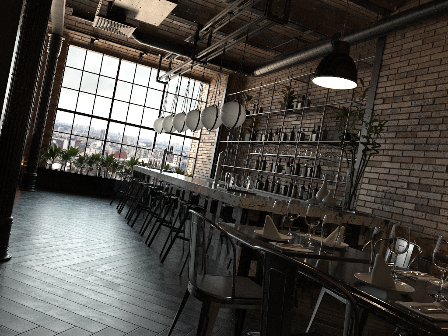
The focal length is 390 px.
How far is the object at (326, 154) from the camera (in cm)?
582.5
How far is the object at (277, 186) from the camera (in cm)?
707.2
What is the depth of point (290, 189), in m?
6.655
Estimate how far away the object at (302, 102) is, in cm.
680.5
